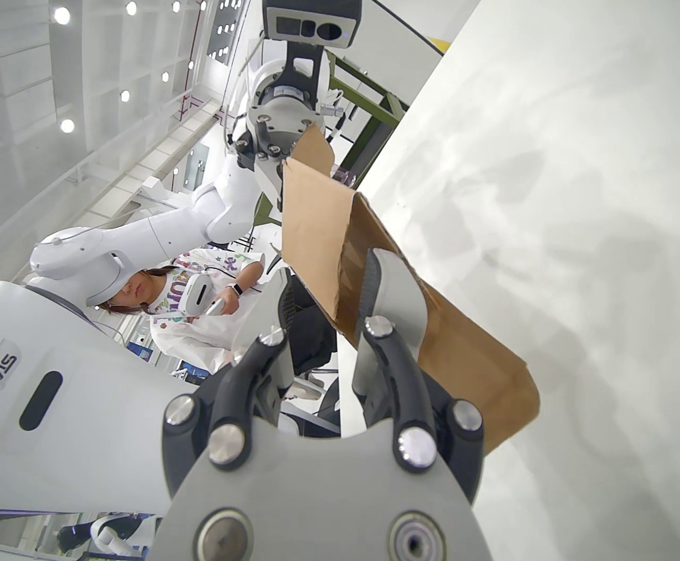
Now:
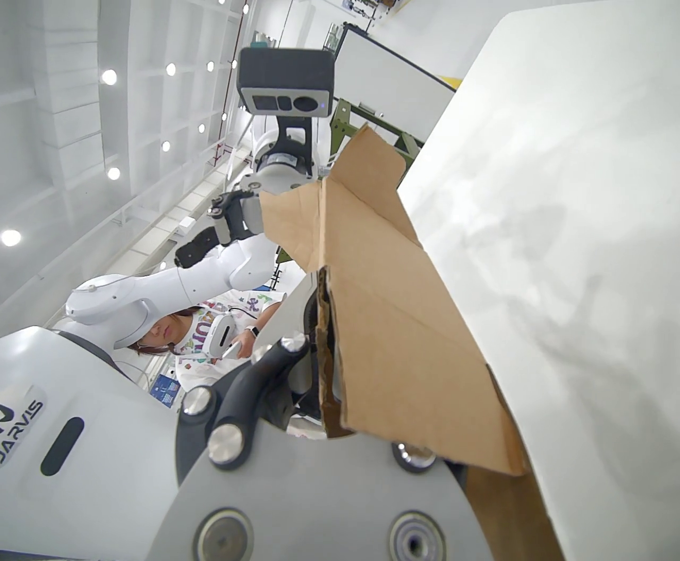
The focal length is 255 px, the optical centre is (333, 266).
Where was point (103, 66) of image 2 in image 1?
[55, 3]
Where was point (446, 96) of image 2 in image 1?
[434, 58]
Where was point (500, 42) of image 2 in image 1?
[496, 0]
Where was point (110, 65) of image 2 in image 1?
[62, 3]
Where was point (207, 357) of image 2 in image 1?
[184, 315]
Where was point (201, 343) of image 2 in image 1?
[176, 302]
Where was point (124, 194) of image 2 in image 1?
[78, 149]
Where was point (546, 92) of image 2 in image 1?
[538, 53]
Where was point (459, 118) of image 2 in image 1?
[450, 76]
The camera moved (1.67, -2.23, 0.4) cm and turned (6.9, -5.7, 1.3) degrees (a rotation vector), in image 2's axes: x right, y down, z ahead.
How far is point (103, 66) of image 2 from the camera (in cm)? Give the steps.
Match in image 1: (55, 3)
Lens distortion: too large to triangulate
Estimated depth ≈ 355.2 cm
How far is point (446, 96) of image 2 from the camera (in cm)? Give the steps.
Match in image 1: (434, 58)
Lens distortion: too large to triangulate
Estimated depth ≈ 120.8 cm
